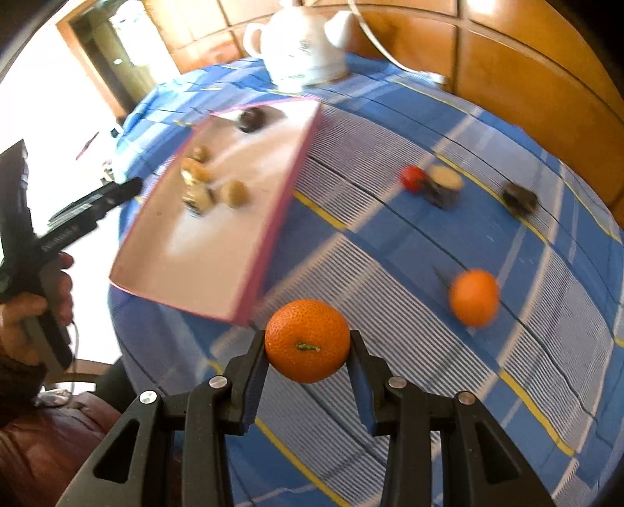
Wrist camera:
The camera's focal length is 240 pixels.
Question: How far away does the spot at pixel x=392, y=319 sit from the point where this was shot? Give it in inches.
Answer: approx. 6.5 inches

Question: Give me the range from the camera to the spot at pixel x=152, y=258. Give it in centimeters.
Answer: approx. 23.5 centimeters

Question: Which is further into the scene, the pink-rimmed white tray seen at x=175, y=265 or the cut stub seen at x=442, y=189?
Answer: the pink-rimmed white tray

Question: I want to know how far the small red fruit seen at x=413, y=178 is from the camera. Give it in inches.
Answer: approx. 7.6 inches

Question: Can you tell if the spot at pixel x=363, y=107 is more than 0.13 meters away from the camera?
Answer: yes

